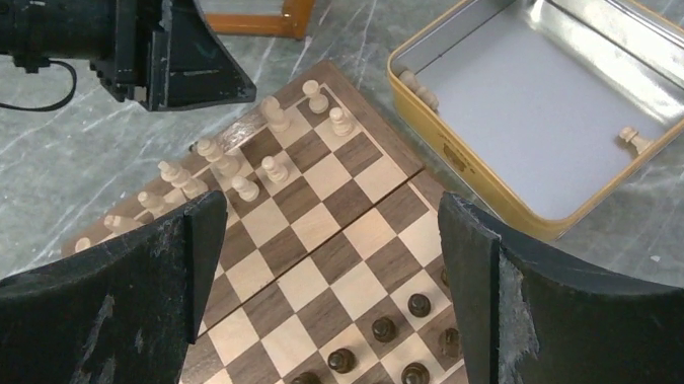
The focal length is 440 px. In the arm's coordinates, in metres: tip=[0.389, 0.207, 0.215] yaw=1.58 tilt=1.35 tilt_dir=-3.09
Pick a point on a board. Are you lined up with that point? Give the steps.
Board: at (351, 286)
Where the gripper would land if it went straight down: (389, 292)
Error right in the picture ≈ -0.028 m
Error up in the picture ≈ 0.006 m
Picture right, in the arm's axes = (cos(yaw), sin(yaw)) = (cos(1.58), sin(1.58)) = (-0.009, 1.000)
Picture up, in the arm's axes = (-sin(yaw), cos(yaw)) = (-1.000, -0.009)
Move = error right × picture right + error up × picture up = -0.028 × (-0.009, 1.000) + 0.006 × (-1.000, -0.009) = (-0.006, -0.028) m
Target = tip + move = (0.389, 0.207) + (-0.006, -0.028) = (0.383, 0.179) m
Length of the move = √((-0.006)² + (-0.028)²) = 0.029 m
Lined up (within 0.02 m)? 0.029 ≥ 0.02, so no
